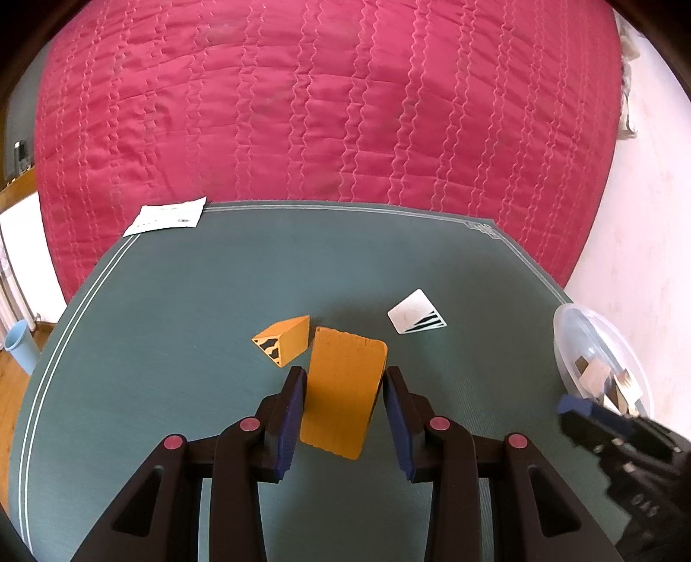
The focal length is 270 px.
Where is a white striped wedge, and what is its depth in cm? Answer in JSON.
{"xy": [417, 318], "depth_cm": 24.5}
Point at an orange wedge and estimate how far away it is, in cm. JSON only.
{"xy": [285, 342], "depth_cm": 18.9}
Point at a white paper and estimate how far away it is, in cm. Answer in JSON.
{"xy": [166, 216], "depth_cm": 37.2}
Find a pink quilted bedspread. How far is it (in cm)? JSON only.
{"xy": [324, 108], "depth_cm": 38.0}
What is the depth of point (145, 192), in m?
0.39
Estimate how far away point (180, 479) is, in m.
0.05
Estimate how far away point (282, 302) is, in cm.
26.3
